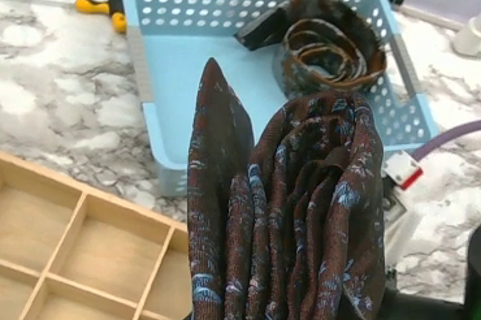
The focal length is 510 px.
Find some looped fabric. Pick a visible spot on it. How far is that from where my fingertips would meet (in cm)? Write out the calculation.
Where the fingertips would meet: pixel (282, 288), depth ≈ 14.9 cm
Looped fabric: pixel (329, 51), depth ≈ 58.9 cm
Ahead = object depth − fingertip depth = 58.9 − 14.9 = 44.0 cm
Right of the fingertips ≈ 3.4 cm
Down from the fingertips ≈ -21.8 cm
Distance = √(ahead² + right² + down²) = √(44.0² + 3.4² + (-21.8)²) = 49.2 cm
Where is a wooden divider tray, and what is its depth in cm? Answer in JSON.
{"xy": [48, 279], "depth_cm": 38.7}
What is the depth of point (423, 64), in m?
0.698
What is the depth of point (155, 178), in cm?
49.9
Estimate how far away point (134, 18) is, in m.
0.458
